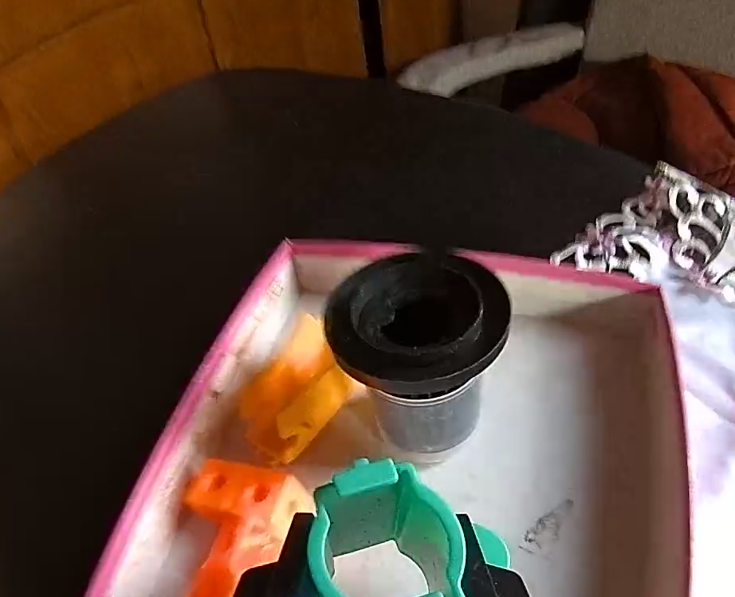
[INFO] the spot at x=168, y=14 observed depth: 0.722 m
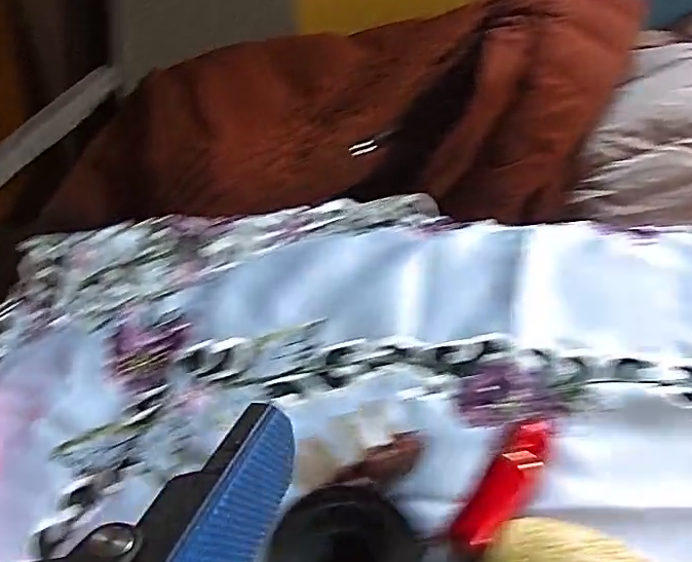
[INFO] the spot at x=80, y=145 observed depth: 1.048 m
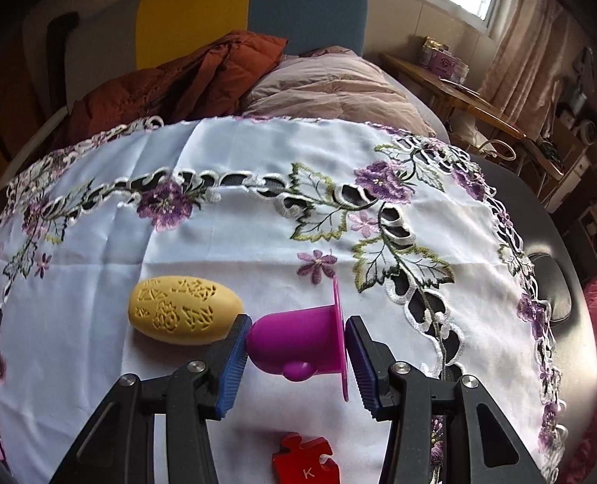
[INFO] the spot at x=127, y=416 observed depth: 0.043 m
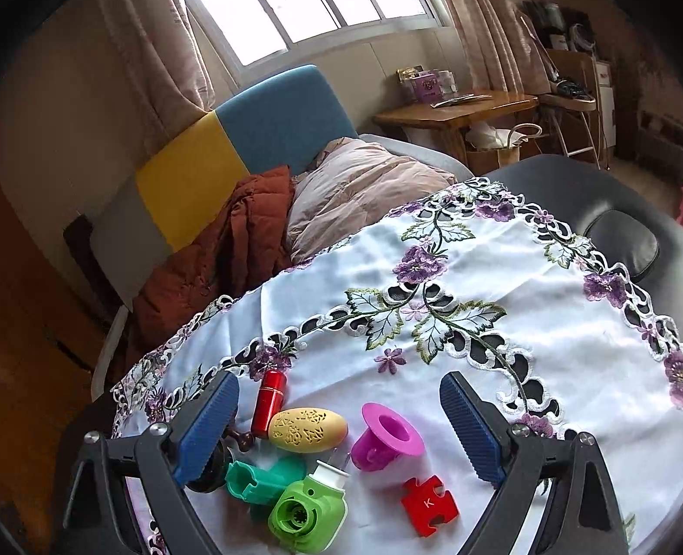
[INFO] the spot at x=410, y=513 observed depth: 0.122 m
